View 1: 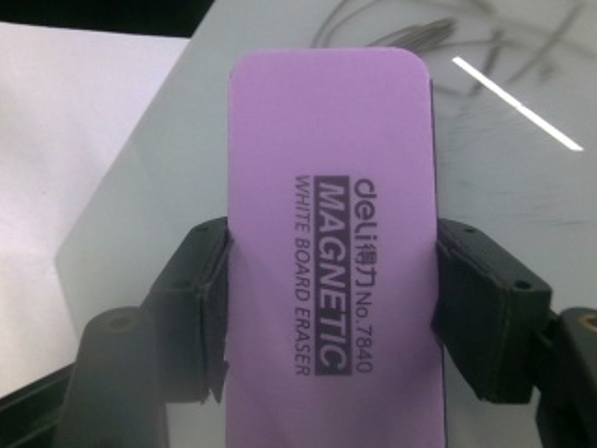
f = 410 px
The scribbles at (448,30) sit 0.12 metres from the camera.
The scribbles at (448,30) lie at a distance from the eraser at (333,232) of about 0.08 metres.
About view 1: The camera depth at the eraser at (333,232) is 0.08 metres.
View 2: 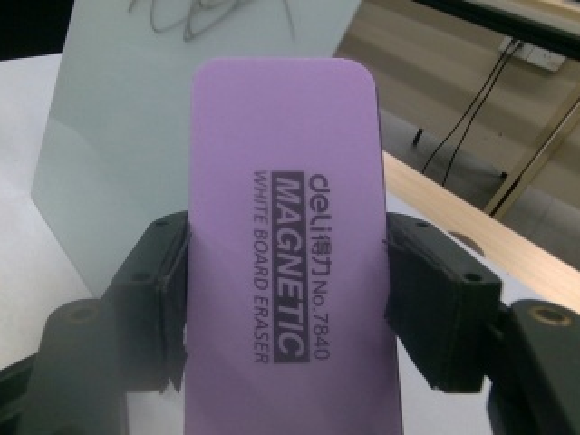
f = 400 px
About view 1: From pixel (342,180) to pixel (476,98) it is 0.06 metres.
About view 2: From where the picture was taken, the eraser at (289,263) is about 0.08 metres away.
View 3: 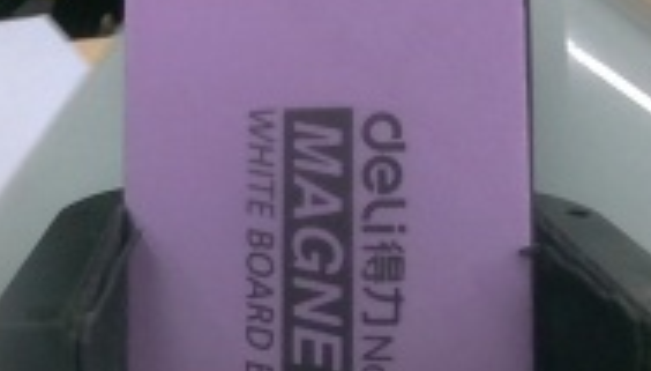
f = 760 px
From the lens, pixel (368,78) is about 0.08 metres away.
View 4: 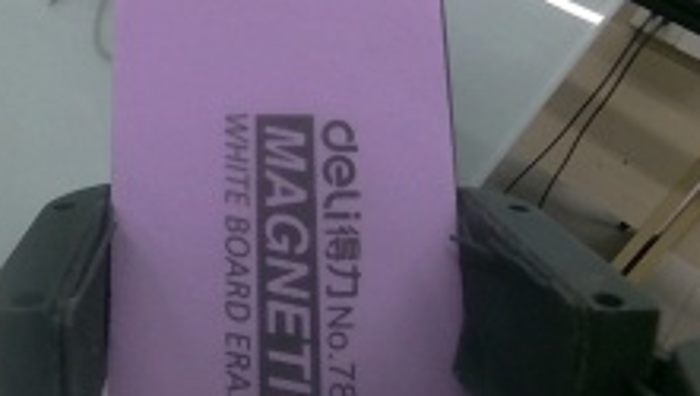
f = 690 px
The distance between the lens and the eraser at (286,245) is 0.08 metres.
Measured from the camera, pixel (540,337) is 0.07 metres away.
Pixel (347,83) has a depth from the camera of 0.09 metres.
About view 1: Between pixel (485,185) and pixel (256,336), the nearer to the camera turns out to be pixel (256,336).
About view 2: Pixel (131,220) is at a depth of 0.24 metres.
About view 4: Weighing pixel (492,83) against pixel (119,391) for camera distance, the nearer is pixel (119,391).
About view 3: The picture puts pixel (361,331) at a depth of 0.08 metres.
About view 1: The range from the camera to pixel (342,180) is 0.08 metres.
